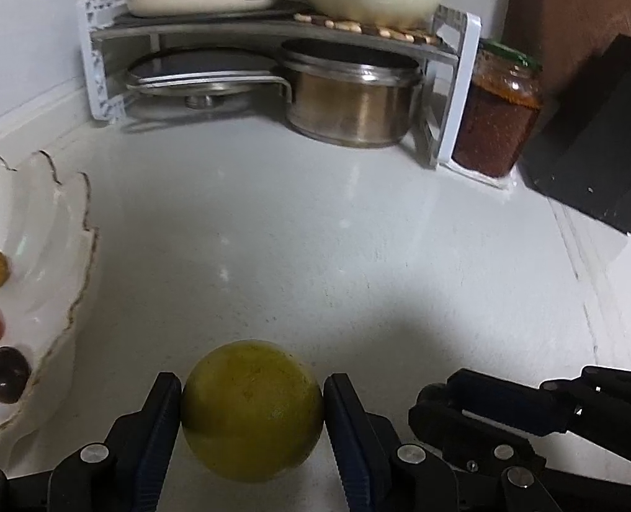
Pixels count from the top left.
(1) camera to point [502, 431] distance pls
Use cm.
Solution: Around 11.4 cm.
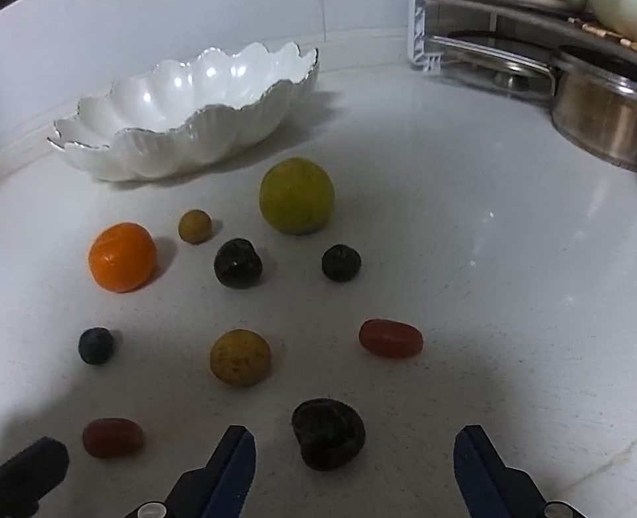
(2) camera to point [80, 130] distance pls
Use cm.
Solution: Around 38.6 cm.
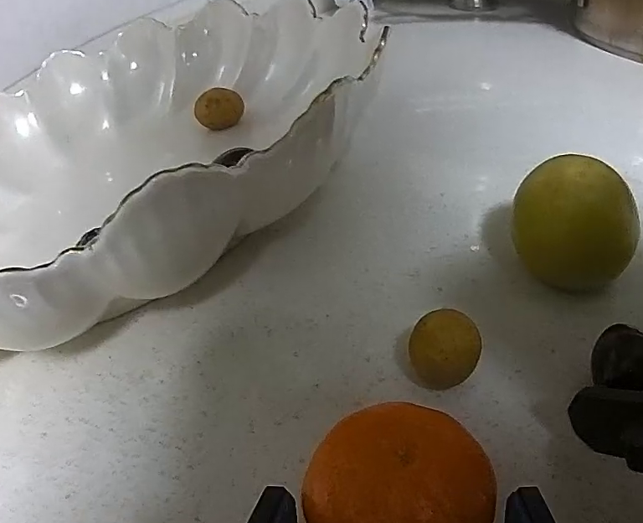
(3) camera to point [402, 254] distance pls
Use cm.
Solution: Around 19.9 cm.
